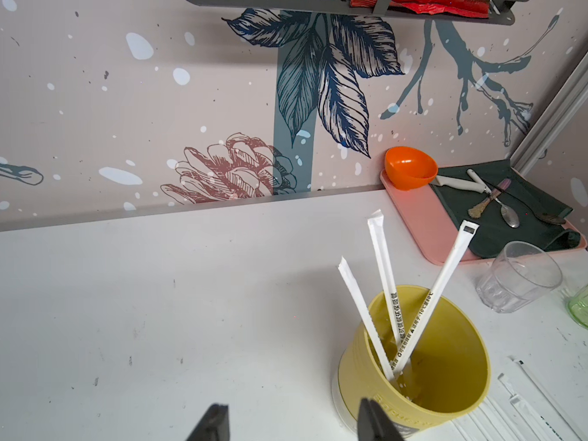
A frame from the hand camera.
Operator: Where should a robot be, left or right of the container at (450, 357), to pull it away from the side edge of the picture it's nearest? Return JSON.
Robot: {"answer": "left"}
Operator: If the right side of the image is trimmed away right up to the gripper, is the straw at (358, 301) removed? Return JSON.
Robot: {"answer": "yes"}
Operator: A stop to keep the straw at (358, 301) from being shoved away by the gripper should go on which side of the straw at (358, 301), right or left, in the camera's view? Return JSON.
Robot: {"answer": "right"}
